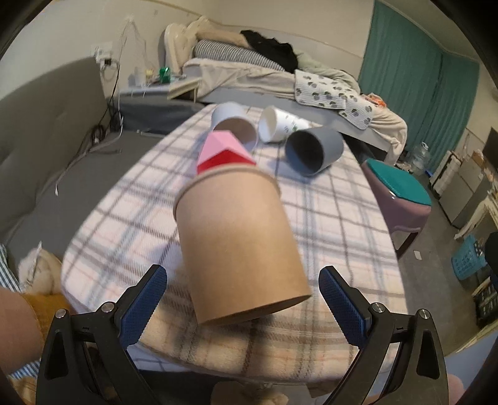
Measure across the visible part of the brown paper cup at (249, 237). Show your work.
Actual size ≈ 7.0 cm
Endpoints: (183, 258), (289, 226)
Size in pixels = √((289 - 183)² + (258 - 226)²) = 111 px
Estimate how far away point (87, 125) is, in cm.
57.5
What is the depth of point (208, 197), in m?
0.12
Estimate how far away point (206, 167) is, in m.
0.18
